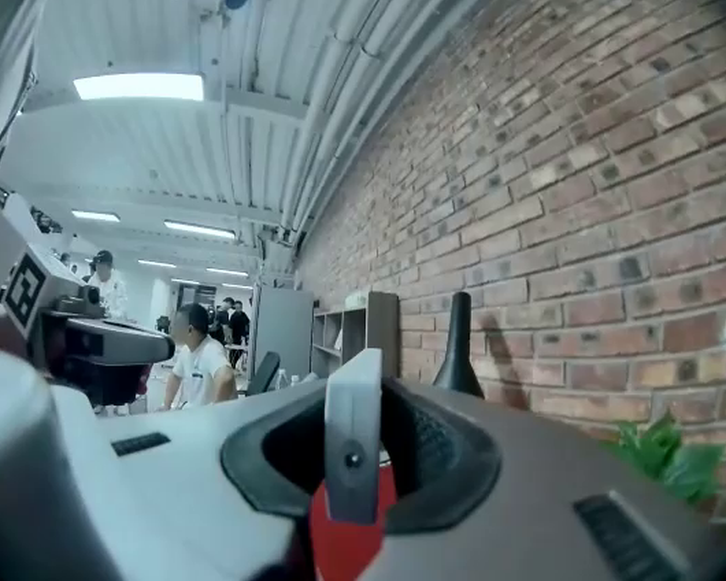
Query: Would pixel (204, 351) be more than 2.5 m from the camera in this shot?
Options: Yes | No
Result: No
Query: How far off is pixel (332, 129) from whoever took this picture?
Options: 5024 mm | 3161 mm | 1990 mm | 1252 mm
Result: 1252 mm
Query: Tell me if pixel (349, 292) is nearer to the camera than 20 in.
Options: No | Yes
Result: No
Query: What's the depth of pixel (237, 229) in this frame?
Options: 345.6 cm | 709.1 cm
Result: 345.6 cm
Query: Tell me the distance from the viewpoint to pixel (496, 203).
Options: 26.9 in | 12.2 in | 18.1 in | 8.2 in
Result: 18.1 in
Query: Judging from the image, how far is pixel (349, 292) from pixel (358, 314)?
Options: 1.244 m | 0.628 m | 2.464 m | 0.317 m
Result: 0.317 m
